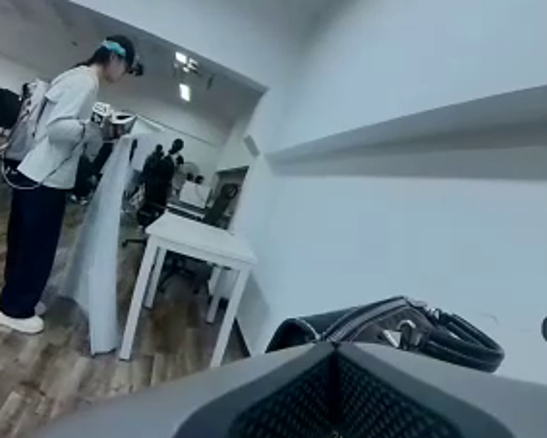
Can you tell if the spot at <300, 31> is more than 5 m away from the camera?
(A) No
(B) Yes
A
The spot at <302, 24> — depth?
(A) 1.07 m
(B) 0.68 m
(C) 2.65 m
(D) 1.69 m
C
Does the spot at <316, 153> sit beyond the 0.82 m mark from the camera?
(A) No
(B) Yes
B
Which one is more distant from the lens: the spot at <387, 62> or the spot at <240, 217>?
(A) the spot at <387, 62>
(B) the spot at <240, 217>
B
